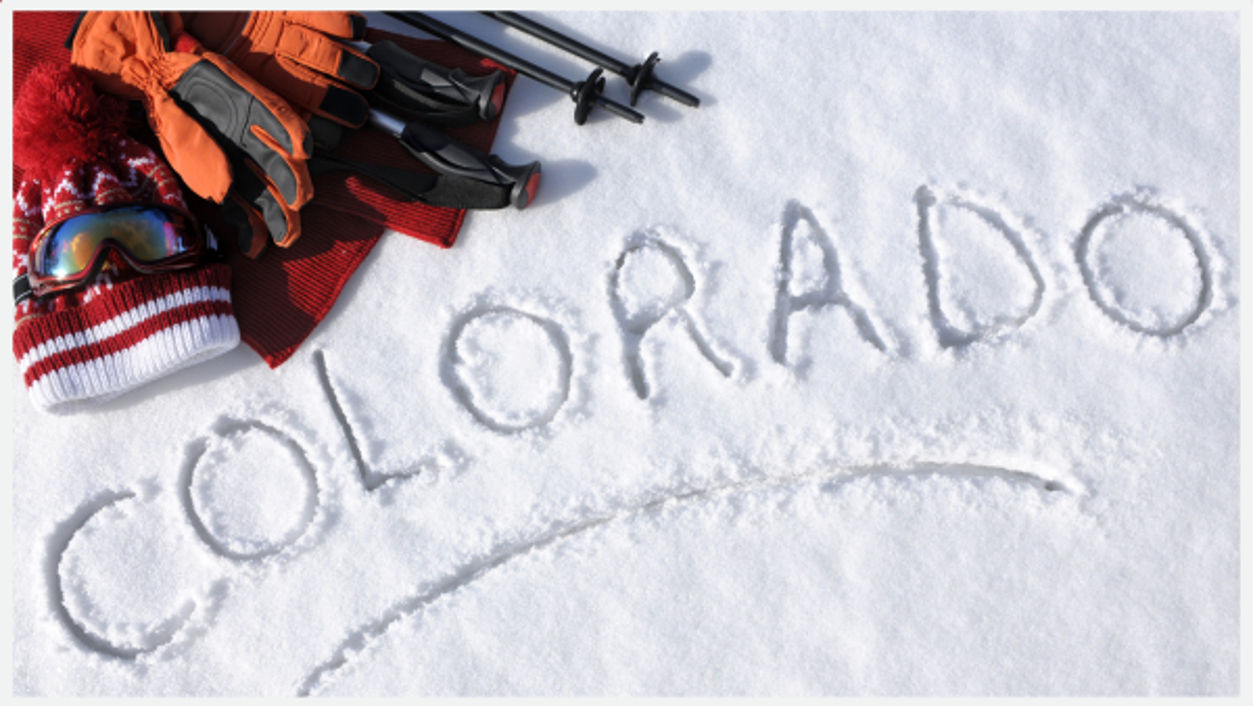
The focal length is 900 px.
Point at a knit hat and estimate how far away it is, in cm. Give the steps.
Position in the image: (117, 297)
Edge pixels: (55, 63), (130, 389)
Size in pixels = sqrt((130 - 55)**2 + (389 - 63)**2) = 335 px
Actual size ~ 31.4 cm
Distance from the camera = focal length * actual size / size in pixels = 900 * 31.4 / 335 = 84.4 cm
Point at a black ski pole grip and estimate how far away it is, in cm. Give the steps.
Position in the image: (462, 157)
Edge pixels: (370, 118), (535, 191)
Size in pixels = sqrt((535 - 370)**2 + (191 - 118)**2) = 180 px
Actual size ~ 17.5 cm
Distance from the camera = focal length * actual size / size in pixels = 900 * 17.5 / 180 = 87.5 cm
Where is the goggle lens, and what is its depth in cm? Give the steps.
Position in the image: (117, 232)
Edge pixels: (32, 255), (195, 226)
Size in pixels = sqrt((195 - 32)**2 + (255 - 226)**2) = 166 px
Actual size ~ 15.3 cm
Distance from the camera = focal length * actual size / size in pixels = 900 * 15.3 / 166 = 83.0 cm
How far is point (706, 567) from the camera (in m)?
0.863
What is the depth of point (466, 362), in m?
0.892
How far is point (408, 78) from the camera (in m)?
0.873
